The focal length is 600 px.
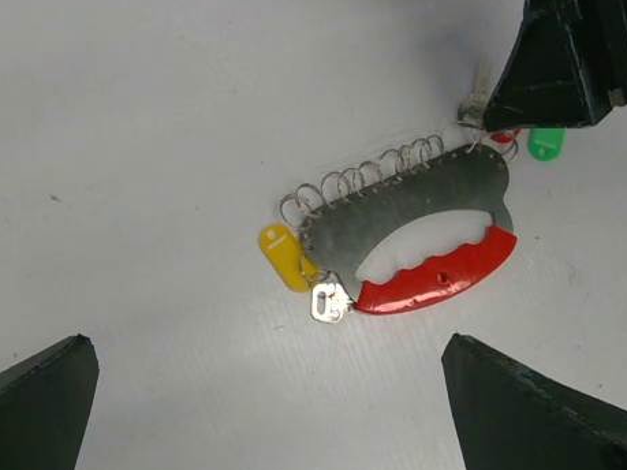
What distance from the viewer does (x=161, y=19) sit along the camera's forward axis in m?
0.41

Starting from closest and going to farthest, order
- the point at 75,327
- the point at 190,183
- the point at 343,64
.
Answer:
the point at 75,327 < the point at 190,183 < the point at 343,64

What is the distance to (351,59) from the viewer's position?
0.42 m

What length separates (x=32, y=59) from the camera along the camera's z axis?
0.40 metres

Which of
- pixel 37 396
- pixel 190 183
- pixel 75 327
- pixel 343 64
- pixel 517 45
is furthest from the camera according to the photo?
pixel 343 64

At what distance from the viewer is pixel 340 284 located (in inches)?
15.24

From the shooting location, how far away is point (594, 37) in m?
0.30

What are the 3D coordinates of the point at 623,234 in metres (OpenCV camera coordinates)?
(0.213, 0.000, 0.419)

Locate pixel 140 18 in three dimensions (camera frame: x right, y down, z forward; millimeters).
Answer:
(-120, -148, 410)

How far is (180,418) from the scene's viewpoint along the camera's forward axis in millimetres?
359

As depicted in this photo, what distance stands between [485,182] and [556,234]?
60mm

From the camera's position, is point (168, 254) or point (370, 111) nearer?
point (168, 254)

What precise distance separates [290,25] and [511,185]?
18.8cm

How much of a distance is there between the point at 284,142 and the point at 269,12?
9.5cm

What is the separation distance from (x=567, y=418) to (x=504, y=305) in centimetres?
32.0

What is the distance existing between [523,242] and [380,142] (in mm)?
118

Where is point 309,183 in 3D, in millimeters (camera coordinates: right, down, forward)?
(-3, -33, 399)

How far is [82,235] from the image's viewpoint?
0.38m

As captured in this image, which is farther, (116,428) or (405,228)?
(405,228)

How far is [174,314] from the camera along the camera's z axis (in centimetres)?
37.1

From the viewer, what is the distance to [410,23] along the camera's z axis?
0.43m

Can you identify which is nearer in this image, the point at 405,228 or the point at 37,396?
the point at 37,396

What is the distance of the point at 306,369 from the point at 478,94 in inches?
8.85
